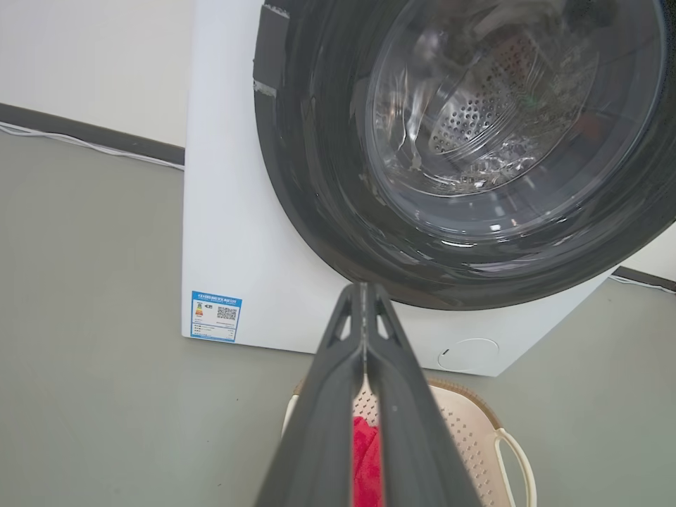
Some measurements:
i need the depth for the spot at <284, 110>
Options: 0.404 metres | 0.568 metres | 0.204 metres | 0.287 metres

0.287 metres

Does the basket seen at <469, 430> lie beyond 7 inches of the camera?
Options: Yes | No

Yes

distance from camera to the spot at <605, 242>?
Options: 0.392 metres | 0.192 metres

0.392 metres

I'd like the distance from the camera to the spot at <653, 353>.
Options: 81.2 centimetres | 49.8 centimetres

81.2 centimetres

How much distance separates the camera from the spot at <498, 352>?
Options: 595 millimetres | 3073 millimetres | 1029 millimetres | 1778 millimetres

595 millimetres

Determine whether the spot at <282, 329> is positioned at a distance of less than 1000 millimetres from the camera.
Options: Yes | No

Yes

